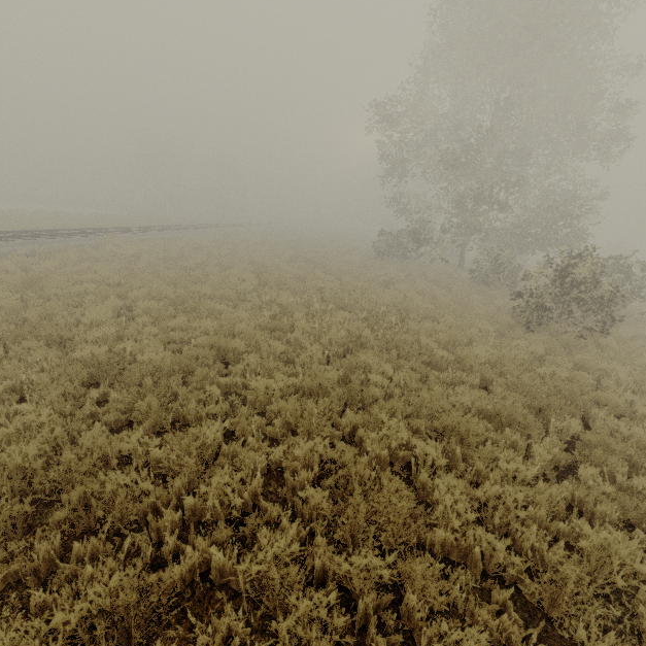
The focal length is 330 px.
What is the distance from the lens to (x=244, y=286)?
12.7m

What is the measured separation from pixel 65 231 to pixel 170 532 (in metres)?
23.8

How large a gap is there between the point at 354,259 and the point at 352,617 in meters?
23.4

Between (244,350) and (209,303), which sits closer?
(244,350)

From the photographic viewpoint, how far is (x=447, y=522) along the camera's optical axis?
13.0 feet

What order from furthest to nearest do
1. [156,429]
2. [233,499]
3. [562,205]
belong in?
[562,205]
[156,429]
[233,499]

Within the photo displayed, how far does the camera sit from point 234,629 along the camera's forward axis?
287cm

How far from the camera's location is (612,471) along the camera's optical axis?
506cm

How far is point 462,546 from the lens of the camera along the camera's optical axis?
146 inches

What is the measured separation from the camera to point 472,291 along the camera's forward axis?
17.8 meters

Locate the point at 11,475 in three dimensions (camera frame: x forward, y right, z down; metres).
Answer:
(3.80, -3.58, 1.75)

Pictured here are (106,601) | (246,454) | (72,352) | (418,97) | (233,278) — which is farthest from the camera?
(418,97)

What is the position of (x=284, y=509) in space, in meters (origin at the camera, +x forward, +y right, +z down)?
(3.93, -0.46, 2.22)

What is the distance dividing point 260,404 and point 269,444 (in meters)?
0.98

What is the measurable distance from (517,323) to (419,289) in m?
5.12

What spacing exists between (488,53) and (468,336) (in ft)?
56.8

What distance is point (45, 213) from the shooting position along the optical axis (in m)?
33.4

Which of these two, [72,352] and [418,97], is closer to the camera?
[72,352]

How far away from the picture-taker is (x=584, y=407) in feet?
23.5

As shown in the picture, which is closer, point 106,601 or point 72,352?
point 106,601

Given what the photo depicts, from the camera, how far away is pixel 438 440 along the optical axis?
5271 millimetres
